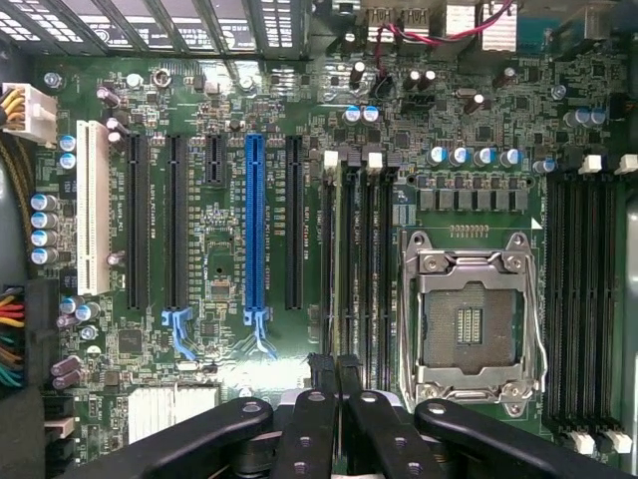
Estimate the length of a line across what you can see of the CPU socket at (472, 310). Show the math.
Real size ≈ 8.4 cm
Endpoints: (471, 401), (474, 250)
Apparent size = √((474 - 471)² + (401 - 250)²) = 151 px
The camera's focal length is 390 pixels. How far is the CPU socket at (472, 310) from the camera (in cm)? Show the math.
Depth = focal length · real size / apparent size = 390 · 8.4 / 151 = 21.7 cm
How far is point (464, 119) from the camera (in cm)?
21.6
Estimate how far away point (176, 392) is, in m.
0.205
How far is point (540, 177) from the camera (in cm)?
21.9
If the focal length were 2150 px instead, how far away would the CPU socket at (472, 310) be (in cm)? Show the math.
Depth = focal length · real size / apparent size = 2150 · 8.4 / 151 = 119.6 cm
